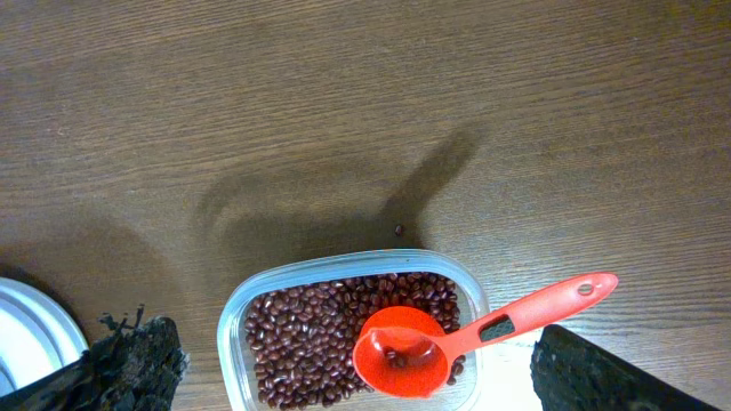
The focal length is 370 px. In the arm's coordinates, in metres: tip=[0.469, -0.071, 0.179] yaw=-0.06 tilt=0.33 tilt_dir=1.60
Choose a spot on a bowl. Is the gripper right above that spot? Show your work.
Bowl: at (371, 263)
Spot straight below the gripper: (371, 226)
Gap right in the picture ≈ 0.002 m
Gap up in the picture ≈ -0.010 m
Picture right, in the arm's axes = (cos(yaw), sin(yaw)) = (cos(-0.06), sin(-0.06)) = (0.998, -0.060)
Picture up, in the arm's axes = (-sin(yaw), cos(yaw)) = (0.060, 0.998)
Move = gap right × picture right + gap up × picture up = 0.002 × (0.998, -0.060) + (-0.010) × (0.060, 0.998) = (0.001, -0.010) m
New position = tip + move = (0.469, -0.071) + (0.001, -0.010) = (0.470, -0.081) m
Length of the move = √(0.001² + (-0.010)²) = 0.010 m
Lined up (within 0.02 m)? 0.010 < 0.02, so yes
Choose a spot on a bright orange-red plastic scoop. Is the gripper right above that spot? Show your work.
Bright orange-red plastic scoop: at (400, 330)
Spot straight below the gripper: (371, 226)
Gap right in the picture ≈ 0.020 m
Gap up in the picture ≈ -0.060 m
Picture right, in the arm's axes = (cos(yaw), sin(yaw)) = (cos(-0.06), sin(-0.06)) = (0.998, -0.060)
Picture up, in the arm's axes = (-sin(yaw), cos(yaw)) = (0.060, 0.998)
Move = gap right × picture right + gap up × picture up = 0.020 × (0.998, -0.060) + (-0.060) × (0.060, 0.998) = (0.016, -0.061) m
New position = tip + move = (0.469, -0.071) + (0.016, -0.061) = (0.485, -0.132) m
Length of the move = √(0.016² + (-0.061)²) = 0.063 m
Lined up (within 0.02 m)? 0.063 ≥ 0.02, so no
